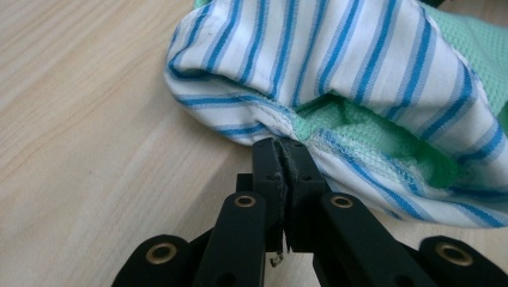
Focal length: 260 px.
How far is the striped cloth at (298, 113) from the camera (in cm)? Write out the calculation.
Actual size ≈ 11.5 cm
Edges: (191, 113), (491, 113)
Apparent size = 491 − 191 = 300 px
Distance = focal length × actual size / apparent size = 260 × 11.5 / 300 = 10.0 cm
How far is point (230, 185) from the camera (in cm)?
11.3
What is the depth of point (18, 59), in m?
0.124
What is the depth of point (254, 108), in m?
0.110
